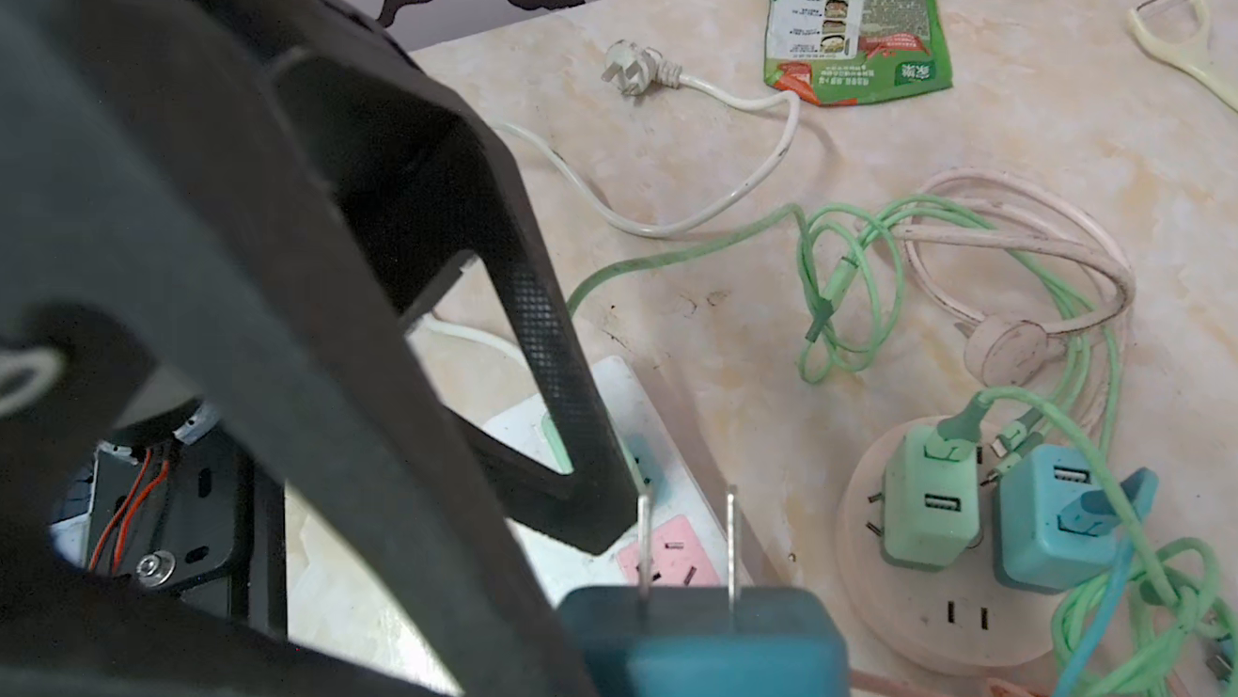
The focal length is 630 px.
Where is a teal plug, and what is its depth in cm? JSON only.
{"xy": [1055, 515], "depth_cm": 22.2}
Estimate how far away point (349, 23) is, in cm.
9.7
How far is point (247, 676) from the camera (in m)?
0.064
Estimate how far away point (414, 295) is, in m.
0.125
